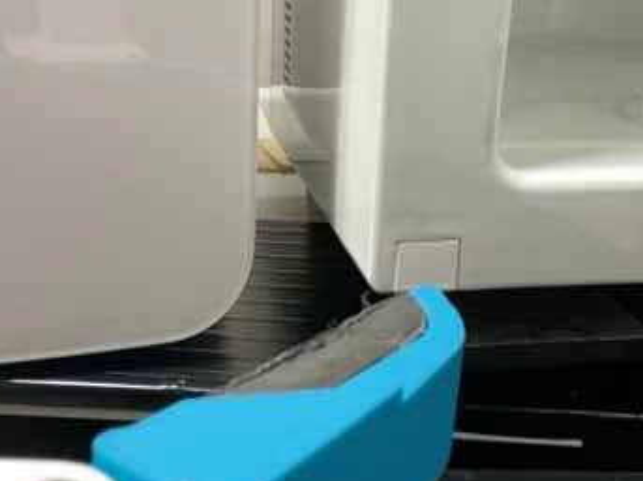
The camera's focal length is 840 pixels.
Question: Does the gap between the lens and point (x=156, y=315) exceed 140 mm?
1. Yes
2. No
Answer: 1

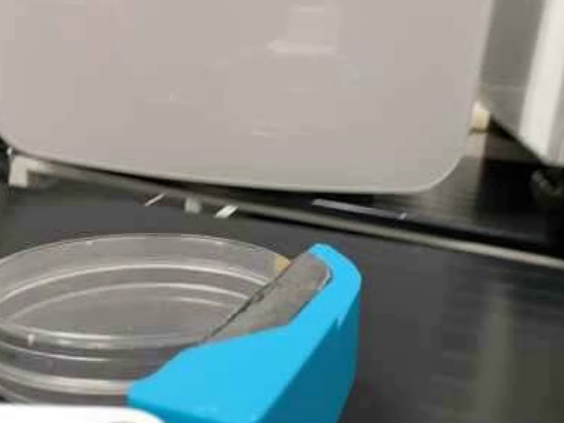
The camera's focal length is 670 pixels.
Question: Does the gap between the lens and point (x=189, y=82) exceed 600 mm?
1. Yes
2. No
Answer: 2

